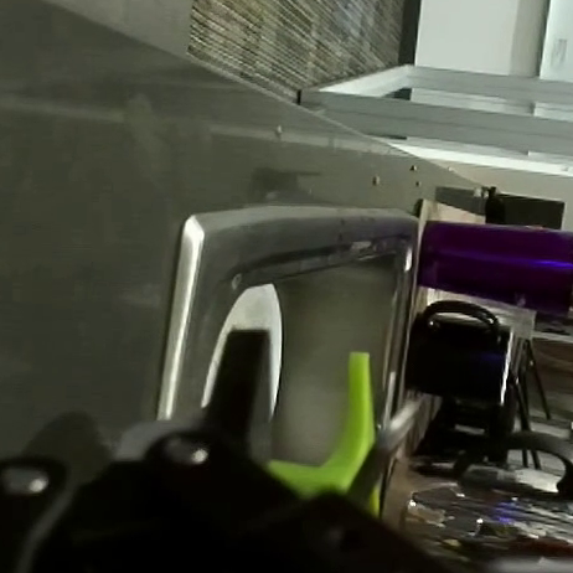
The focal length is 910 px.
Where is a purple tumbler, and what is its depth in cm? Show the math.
Location: (506, 263)
Opposite edges: (499, 302), (508, 226)
Apparent size = √((508 - 499)² + (302 - 226)²) = 77 px
Actual size ≈ 7.5 cm
Depth = focal length · actual size / apparent size = 910 · 7.5 / 77 = 88.6 cm
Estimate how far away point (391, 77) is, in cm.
453.9
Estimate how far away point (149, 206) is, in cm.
28.2
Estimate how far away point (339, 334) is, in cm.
80.7
